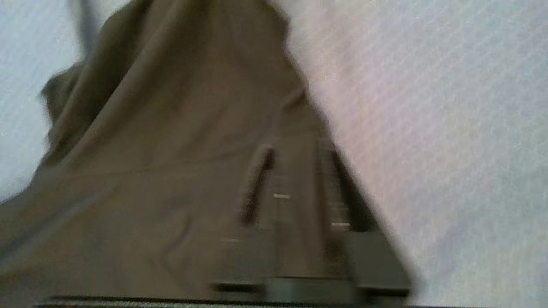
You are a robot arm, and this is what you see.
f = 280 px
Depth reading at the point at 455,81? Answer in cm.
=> 16.9 cm
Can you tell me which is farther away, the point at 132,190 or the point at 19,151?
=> the point at 19,151
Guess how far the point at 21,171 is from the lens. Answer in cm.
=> 23.4 cm
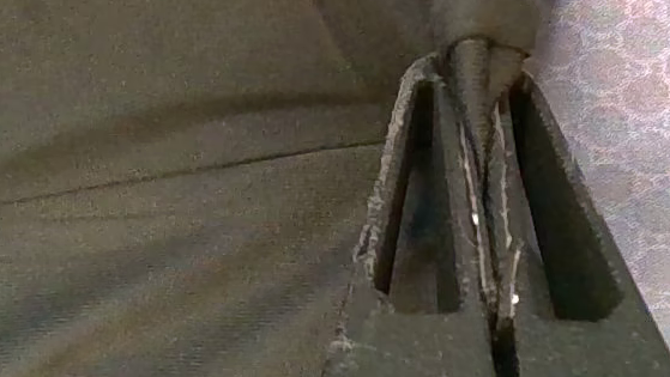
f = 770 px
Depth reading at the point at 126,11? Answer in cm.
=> 14.1 cm
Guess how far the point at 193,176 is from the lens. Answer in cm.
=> 14.6 cm
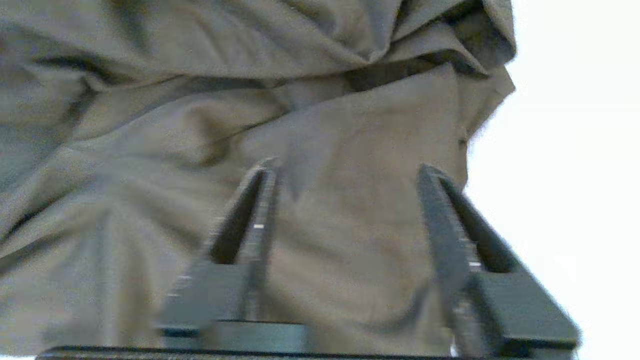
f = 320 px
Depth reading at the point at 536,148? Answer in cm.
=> 18.5 cm
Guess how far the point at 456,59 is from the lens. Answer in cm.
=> 15.2 cm
